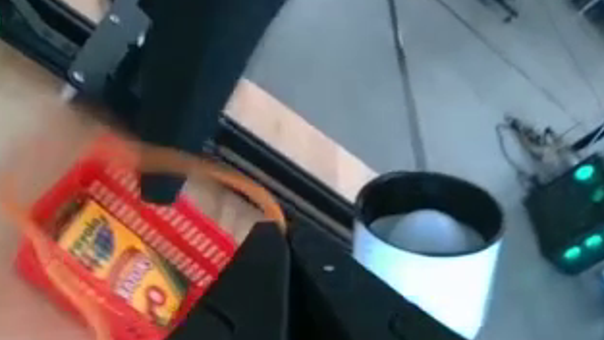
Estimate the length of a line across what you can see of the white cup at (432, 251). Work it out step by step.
Actual span ≈ 9.9 cm
Edge pixels: (354, 236), (495, 264)
Span in pixels = √((495 − 354)² + (264 − 236)²) = 144 px
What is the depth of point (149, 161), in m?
0.139
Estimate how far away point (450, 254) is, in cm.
43.2
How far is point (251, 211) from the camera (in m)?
0.606
